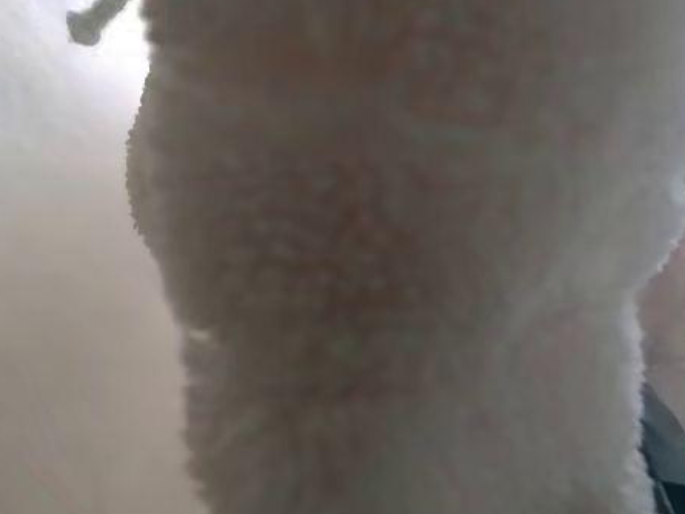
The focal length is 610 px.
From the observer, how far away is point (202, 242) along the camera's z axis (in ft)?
0.168

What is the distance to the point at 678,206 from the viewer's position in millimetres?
58

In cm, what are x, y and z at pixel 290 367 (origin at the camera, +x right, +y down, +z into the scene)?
(-0.4, 0.9, 5.3)

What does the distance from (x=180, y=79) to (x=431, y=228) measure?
2.5 centimetres

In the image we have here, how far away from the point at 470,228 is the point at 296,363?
0.062 ft

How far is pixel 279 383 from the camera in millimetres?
53

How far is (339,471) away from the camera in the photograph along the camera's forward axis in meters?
0.052

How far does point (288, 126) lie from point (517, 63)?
0.019 m

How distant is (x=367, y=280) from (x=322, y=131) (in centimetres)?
1.3

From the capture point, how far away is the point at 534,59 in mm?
47

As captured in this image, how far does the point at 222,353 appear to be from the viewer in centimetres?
5.4

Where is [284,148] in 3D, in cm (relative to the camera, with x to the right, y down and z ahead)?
(-0.5, -0.9, 5.0)

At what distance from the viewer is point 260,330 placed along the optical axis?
0.171 ft

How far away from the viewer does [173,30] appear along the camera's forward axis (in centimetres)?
5.0

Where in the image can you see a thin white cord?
(102,6)
